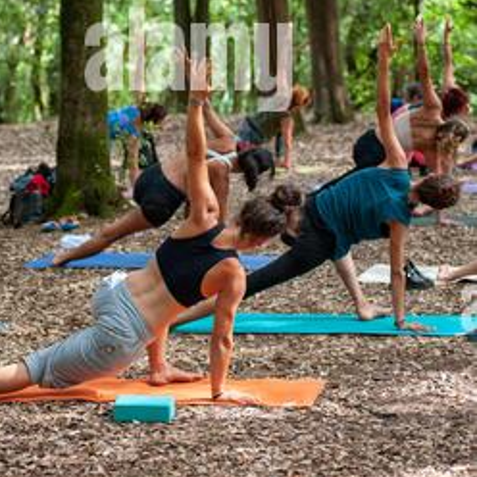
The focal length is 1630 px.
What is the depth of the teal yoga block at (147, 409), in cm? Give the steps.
Edge pixels: (111, 408), (175, 409)
True size across the line of sight: about 27.2 cm
Size in pixels = sqrt((175 - 111)^2 + (409 - 408)^2) = 64 px
Depth = focal length * true size / size in pixels = 1630 * 27.2 / 64 = 692.8 cm
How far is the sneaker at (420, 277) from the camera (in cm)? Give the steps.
Edge pixels: (406, 262), (433, 287)
True size across the line of sight: about 23.3 cm
Size in pixels = sqrt((433 - 406)^2 + (287 - 262)^2) = 37 px
Depth = focal length * true size / size in pixels = 1630 * 23.3 / 37 = 1026.5 cm
